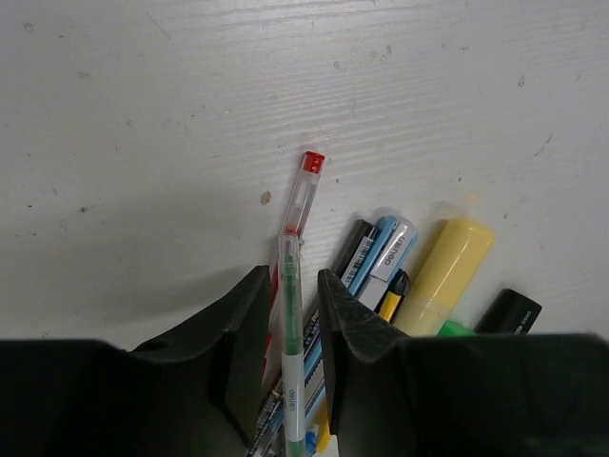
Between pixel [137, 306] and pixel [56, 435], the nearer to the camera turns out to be pixel [56, 435].
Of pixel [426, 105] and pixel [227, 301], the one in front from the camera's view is pixel [227, 301].
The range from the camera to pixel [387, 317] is 18.0 centimetres.
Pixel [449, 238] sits 17.4 centimetres from the camera.
